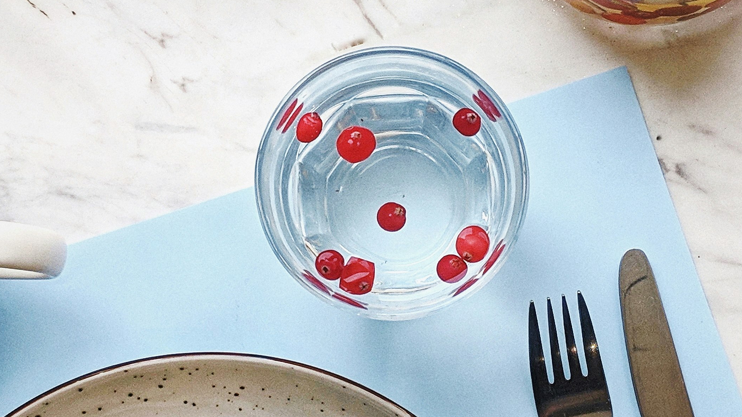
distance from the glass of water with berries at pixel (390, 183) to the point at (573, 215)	7 centimeters
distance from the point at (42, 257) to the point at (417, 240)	14 centimeters
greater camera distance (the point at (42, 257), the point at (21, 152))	the point at (21, 152)
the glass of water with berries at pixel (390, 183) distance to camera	53 centimeters
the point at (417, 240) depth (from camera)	53 centimeters
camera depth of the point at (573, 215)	53 centimeters
